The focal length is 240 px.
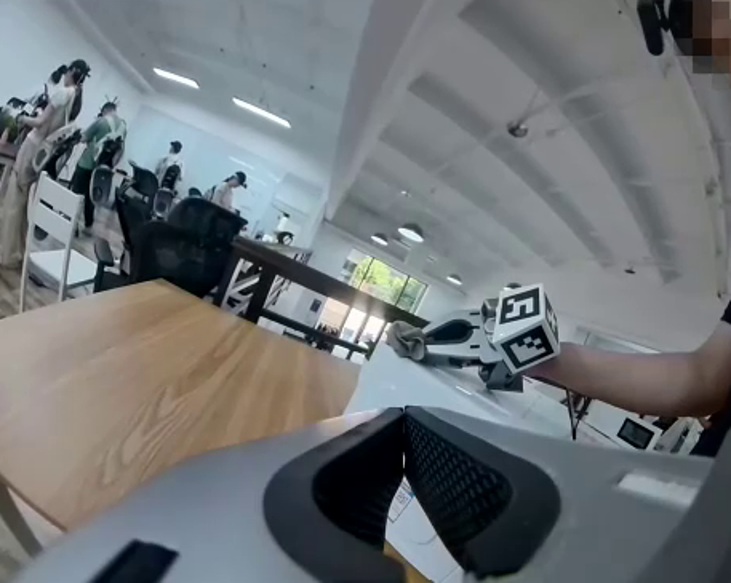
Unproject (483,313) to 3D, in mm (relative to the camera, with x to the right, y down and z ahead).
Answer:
(165, 33, 312)

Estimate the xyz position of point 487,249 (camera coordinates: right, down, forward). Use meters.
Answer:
(2.979, -1.033, 5.430)

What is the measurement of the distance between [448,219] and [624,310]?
4.445 metres

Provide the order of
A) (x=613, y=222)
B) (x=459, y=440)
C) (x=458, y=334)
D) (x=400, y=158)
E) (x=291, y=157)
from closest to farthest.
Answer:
(x=459, y=440) → (x=458, y=334) → (x=613, y=222) → (x=400, y=158) → (x=291, y=157)

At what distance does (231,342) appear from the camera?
66.0cm

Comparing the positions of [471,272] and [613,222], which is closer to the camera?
[613,222]

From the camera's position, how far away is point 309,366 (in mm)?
761

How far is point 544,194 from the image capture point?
3.053m

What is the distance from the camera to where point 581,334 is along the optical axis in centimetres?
418.7

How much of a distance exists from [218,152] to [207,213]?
496.4 cm

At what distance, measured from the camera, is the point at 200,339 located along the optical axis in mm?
590

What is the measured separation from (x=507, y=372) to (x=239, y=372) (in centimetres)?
56.7

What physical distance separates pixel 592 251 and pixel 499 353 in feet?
17.855

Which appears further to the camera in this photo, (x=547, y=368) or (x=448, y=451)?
(x=547, y=368)

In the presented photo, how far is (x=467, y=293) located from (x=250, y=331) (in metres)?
5.600

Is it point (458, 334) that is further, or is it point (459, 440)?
point (458, 334)

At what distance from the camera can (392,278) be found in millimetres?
5989

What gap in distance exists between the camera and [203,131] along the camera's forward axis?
4.090 m

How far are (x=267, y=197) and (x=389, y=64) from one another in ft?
15.096

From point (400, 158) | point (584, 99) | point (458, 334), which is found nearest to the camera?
point (458, 334)

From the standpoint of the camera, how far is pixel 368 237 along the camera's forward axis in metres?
6.149

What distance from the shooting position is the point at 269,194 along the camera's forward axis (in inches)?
195.33

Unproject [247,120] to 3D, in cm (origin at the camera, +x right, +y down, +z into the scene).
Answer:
(-261.6, -354.7, 432.2)
